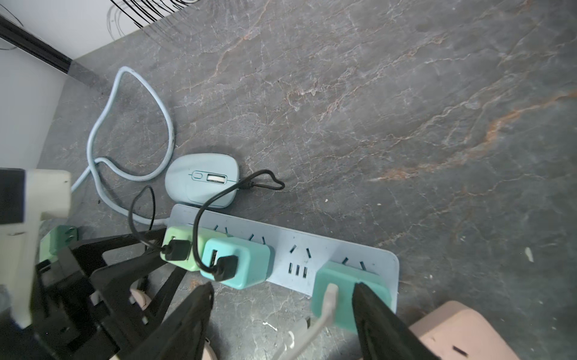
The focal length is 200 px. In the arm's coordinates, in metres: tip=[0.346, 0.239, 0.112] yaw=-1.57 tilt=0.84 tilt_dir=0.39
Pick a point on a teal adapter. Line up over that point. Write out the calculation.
Teal adapter: at (253, 253)
Where the gripper would land: (319, 273)
Gap right in the picture ≈ -0.037 m
Gap up in the picture ≈ 0.015 m
Picture right, in the arm's axes = (cos(yaw), sin(yaw)) = (cos(-1.57), sin(-1.57)) = (0.001, -1.000)
Picture up, in the arm's axes = (-sin(yaw), cos(yaw)) = (1.000, 0.001)
Move = gap right × picture right + gap up × picture up = -0.037 × (0.001, -1.000) + 0.015 × (1.000, 0.001) = (0.015, 0.037) m
Target = tip + move = (0.346, 0.239) + (0.015, 0.037) = (0.361, 0.276) m
Distance to move = √(0.015² + 0.037²) = 0.040 m
Lined up before moving (within 0.02 m)? 0.040 ≥ 0.02, so no
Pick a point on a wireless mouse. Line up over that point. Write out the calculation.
Wireless mouse: at (199, 174)
Where the gripper would land: (319, 273)
Gap right in the picture ≈ -0.126 m
Gap up in the picture ≈ 0.088 m
Picture right, in the arm's axes = (cos(yaw), sin(yaw)) = (cos(-1.57), sin(-1.57)) = (0.001, -1.000)
Picture up, in the arm's axes = (-sin(yaw), cos(yaw)) = (1.000, 0.001)
Move = gap right × picture right + gap up × picture up = -0.126 × (0.001, -1.000) + 0.088 × (1.000, 0.001) = (0.088, 0.126) m
Target = tip + move = (0.346, 0.239) + (0.088, 0.126) = (0.434, 0.365) m
Distance to move = √(0.088² + 0.126²) = 0.154 m
Lined up before moving (within 0.02 m)? 0.154 ≥ 0.02, so no
